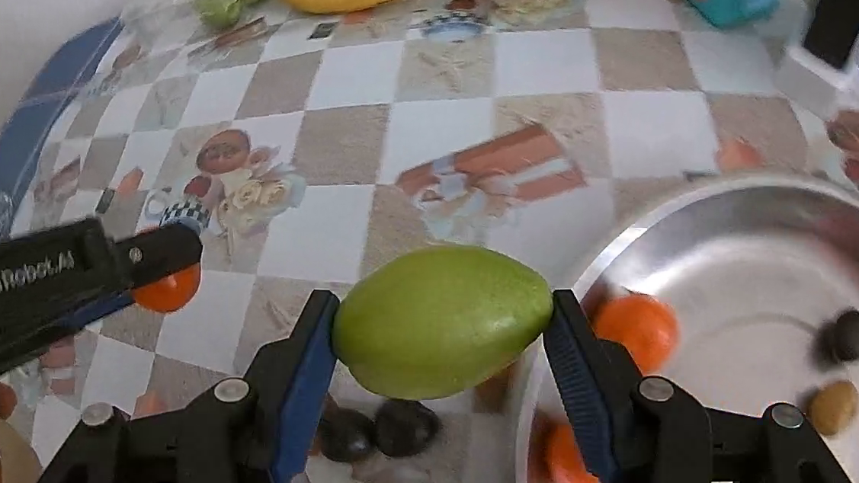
Q: Quick one: is the green fruit located at (x=437, y=318) under 2 cm wide? Answer in JSON.
A: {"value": false}
Q: Can you tell how far the green fruit located at (x=437, y=318) is from the camera, in cm? No need to be exact. Answer in JSON.
A: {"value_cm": 10}
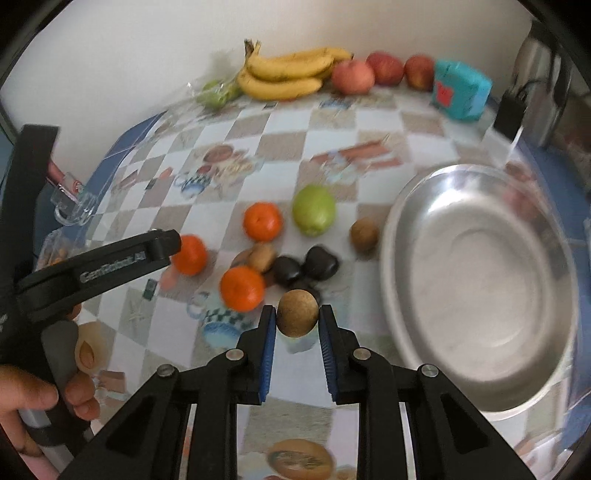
Q: Quick one: is the green apple located at (x=313, y=207) under 9.8 cm wide? Answer in JSON.
A: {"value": true}
Q: Can you tell how far the steel bowl located at (x=479, y=280) is from the camera, in cm? No need to be exact. Answer in JSON.
A: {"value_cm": 15}
